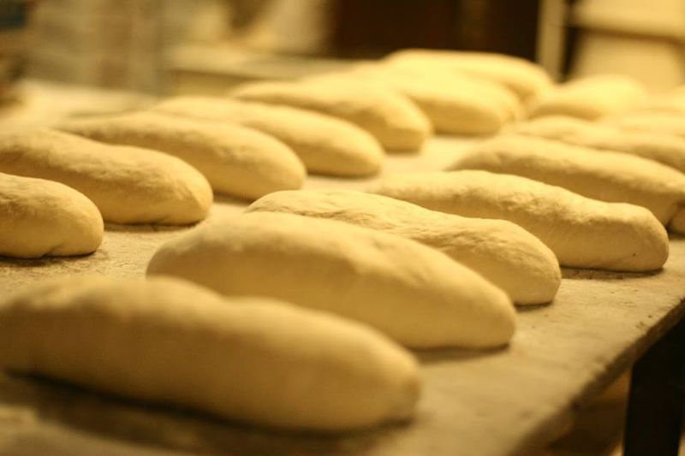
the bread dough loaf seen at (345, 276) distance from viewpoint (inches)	40.2
